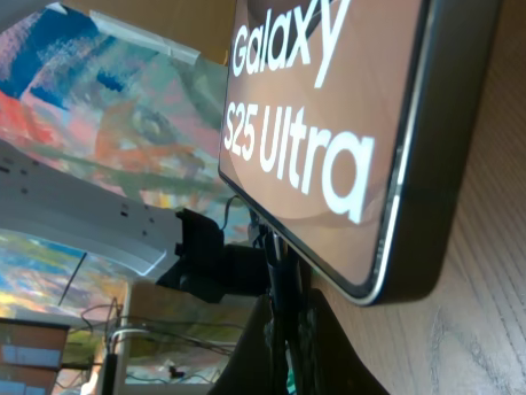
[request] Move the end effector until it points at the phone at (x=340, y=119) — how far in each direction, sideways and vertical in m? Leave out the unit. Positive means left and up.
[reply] -0.008, 0.059
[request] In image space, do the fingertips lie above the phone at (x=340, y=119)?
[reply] no
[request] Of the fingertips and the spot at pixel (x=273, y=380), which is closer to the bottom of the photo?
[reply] the spot at pixel (x=273, y=380)
